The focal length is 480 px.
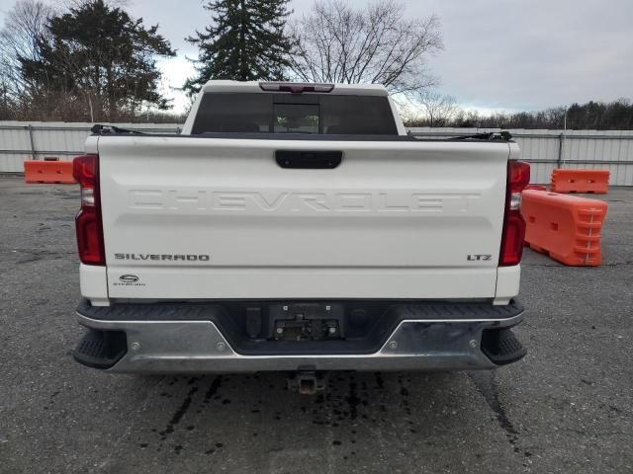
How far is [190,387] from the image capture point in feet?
11.3

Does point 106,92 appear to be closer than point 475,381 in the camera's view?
No

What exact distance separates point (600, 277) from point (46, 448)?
6.54 m

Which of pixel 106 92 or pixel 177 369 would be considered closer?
pixel 177 369

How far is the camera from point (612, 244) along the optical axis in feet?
28.2

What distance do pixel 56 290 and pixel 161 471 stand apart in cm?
391

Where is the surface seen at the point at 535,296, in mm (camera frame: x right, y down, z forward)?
(2560, 699, 5625)

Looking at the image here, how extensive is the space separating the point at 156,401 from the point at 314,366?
4.61ft

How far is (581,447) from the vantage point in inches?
109

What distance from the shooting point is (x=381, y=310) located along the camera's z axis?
8.57ft

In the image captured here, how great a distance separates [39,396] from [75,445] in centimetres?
76

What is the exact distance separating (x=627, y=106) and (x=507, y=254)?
131ft

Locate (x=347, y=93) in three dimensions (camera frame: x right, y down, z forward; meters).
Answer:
(0.29, -1.34, 4.47)

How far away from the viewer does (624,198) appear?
53.5 ft

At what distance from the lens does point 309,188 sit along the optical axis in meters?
2.41

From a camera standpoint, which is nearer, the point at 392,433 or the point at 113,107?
the point at 392,433

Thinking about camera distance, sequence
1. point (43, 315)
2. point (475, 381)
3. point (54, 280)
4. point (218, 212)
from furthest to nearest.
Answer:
point (54, 280) > point (43, 315) > point (475, 381) > point (218, 212)

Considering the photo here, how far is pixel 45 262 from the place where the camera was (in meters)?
7.02

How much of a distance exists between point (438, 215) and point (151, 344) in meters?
1.59

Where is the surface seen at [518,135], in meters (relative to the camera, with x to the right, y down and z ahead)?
(8.61, -4.31, 20.48)

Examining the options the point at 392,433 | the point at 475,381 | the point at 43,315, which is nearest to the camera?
the point at 392,433

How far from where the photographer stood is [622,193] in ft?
60.3

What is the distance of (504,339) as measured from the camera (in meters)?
2.69
